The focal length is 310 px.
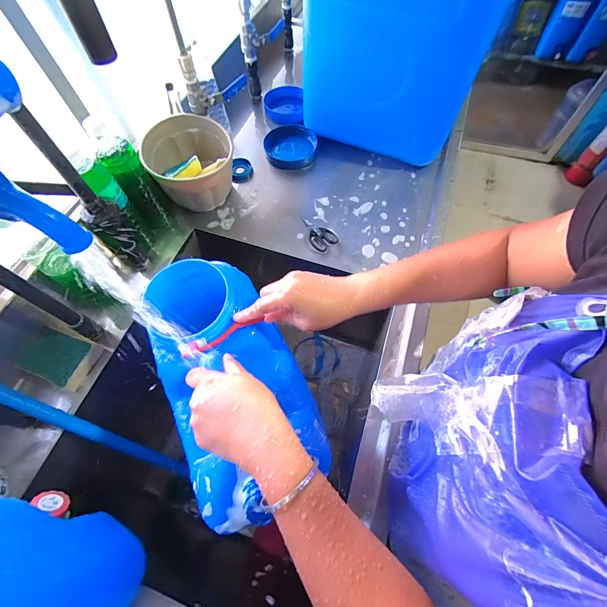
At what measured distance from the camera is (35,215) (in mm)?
186

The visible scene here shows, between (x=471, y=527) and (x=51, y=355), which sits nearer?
(x=471, y=527)

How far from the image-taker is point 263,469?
261mm

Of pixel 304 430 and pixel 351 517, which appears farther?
pixel 304 430

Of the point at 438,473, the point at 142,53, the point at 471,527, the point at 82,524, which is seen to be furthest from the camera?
the point at 142,53

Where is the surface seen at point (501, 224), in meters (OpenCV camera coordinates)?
(1.142, -0.455, 1.768)

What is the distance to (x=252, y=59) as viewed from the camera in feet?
2.383

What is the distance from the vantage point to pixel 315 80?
0.627 metres

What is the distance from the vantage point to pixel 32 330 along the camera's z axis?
1.558ft

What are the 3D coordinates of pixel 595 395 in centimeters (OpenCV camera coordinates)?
(17.1, 5.4, 17.9)

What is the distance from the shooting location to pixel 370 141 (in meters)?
0.671

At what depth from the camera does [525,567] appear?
0.553 feet

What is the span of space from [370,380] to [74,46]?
94.9 centimetres

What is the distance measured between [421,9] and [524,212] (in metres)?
1.719

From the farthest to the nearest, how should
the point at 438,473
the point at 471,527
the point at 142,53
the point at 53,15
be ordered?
the point at 142,53
the point at 53,15
the point at 438,473
the point at 471,527

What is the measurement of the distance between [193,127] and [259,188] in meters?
0.173

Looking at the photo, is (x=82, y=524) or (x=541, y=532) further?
(x=82, y=524)

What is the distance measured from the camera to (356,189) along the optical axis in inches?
26.51

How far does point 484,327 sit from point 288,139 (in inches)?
25.08

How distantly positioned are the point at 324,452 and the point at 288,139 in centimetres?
67.4

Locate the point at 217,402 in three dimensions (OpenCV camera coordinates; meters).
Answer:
(-0.081, 0.093, 0.288)

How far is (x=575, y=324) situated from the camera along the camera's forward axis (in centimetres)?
19.6

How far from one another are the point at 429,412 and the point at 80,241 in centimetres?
29.0
